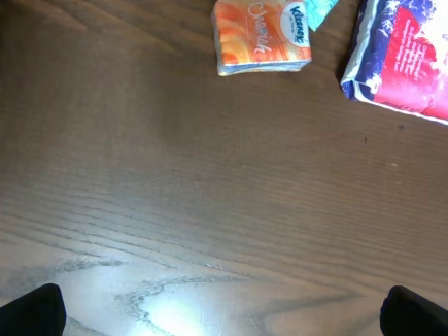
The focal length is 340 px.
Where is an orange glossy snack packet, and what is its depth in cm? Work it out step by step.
Position in the image: (261, 27)
Endpoints: (215, 38), (308, 32)
Apparent span = sqrt((308 - 215)**2 + (38 - 32)**2) = 93 px
Real span ~ 7.3 cm
Depth = focal length * real span / apparent span = 340 * 7.3 / 93 = 26.7 cm
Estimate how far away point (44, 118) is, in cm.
26.8
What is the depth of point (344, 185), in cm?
30.9
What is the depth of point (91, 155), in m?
0.276
